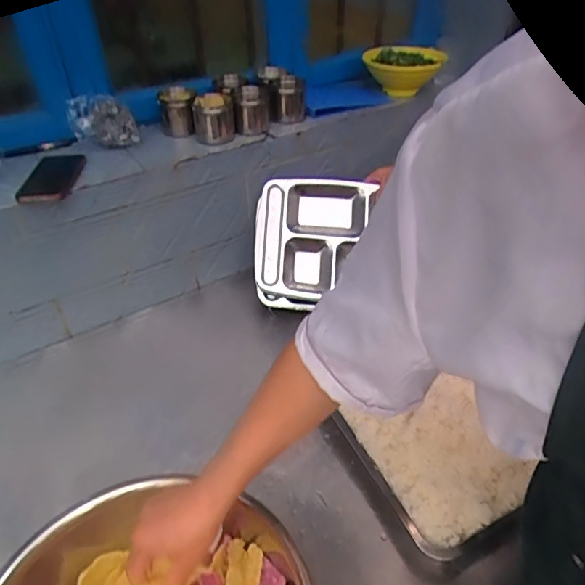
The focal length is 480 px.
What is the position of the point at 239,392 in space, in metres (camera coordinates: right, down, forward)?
(-0.095, 0.179, 0.857)

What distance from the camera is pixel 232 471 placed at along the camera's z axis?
46.1 centimetres

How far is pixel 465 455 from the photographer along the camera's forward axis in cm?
69.6

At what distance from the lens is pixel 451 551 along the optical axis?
63.1 centimetres

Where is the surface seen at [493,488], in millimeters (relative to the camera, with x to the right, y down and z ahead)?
(286, 279, 680)

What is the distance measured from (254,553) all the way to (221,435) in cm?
24.4

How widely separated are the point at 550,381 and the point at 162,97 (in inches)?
35.98

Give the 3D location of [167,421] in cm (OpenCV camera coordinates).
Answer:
(-20.9, 21.5, 79.7)

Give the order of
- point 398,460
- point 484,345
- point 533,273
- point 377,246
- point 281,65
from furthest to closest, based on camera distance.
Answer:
point 281,65 → point 398,460 → point 377,246 → point 484,345 → point 533,273

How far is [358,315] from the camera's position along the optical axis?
377 millimetres

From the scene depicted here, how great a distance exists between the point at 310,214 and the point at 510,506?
83.6 cm

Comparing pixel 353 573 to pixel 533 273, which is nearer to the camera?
pixel 533 273

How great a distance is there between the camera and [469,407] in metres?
0.726

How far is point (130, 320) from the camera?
989 millimetres

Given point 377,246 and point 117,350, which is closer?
point 377,246

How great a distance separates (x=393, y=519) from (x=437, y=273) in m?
0.521

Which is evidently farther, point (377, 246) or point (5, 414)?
point (5, 414)

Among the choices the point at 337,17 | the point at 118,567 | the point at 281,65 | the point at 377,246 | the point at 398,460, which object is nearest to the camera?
the point at 377,246

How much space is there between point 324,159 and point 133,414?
2.149 feet

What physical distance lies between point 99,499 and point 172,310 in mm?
495

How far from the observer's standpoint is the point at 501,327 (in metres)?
0.253

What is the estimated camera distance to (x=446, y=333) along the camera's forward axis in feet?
0.974

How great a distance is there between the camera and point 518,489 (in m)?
0.669
